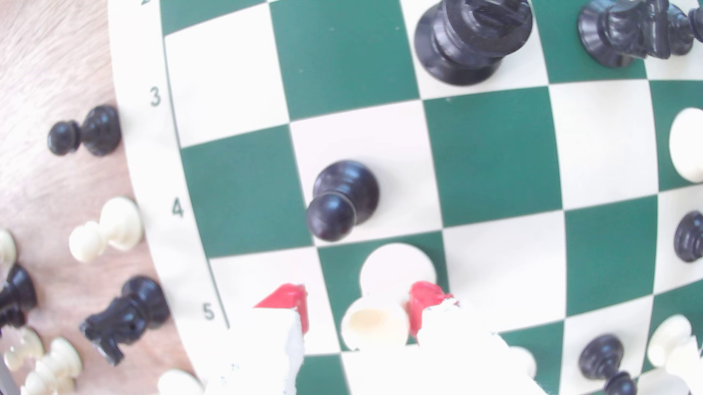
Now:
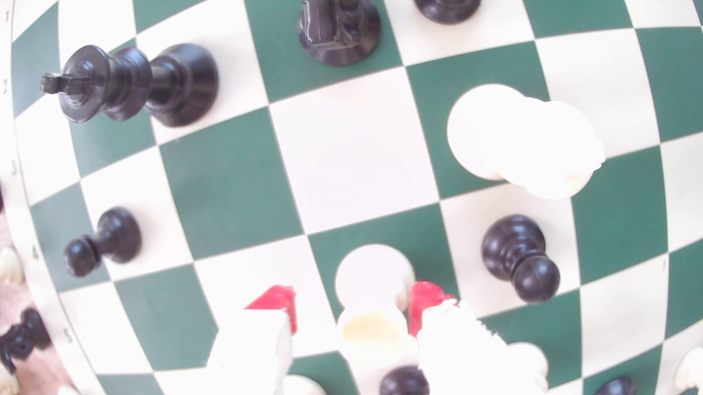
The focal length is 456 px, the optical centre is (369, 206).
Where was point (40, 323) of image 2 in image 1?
[159, 295]
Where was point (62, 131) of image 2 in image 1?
[264, 61]
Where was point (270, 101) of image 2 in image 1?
[550, 82]
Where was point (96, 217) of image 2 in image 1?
[313, 170]
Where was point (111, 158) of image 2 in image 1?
[350, 103]
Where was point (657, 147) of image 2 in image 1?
out of view
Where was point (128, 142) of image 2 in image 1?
[379, 90]
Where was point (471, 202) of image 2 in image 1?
[674, 197]
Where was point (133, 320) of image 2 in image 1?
[333, 293]
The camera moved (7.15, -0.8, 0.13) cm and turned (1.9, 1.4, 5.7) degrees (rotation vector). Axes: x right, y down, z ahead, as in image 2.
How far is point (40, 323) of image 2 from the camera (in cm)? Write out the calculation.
Match in image 1: (159, 295)
Lens distortion: too large to triangulate
Depth by eye: about 13.8 cm
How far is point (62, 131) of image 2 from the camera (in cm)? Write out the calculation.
Match in image 1: (264, 61)
Lens distortion: too large to triangulate
Depth by eye: about 12.1 cm
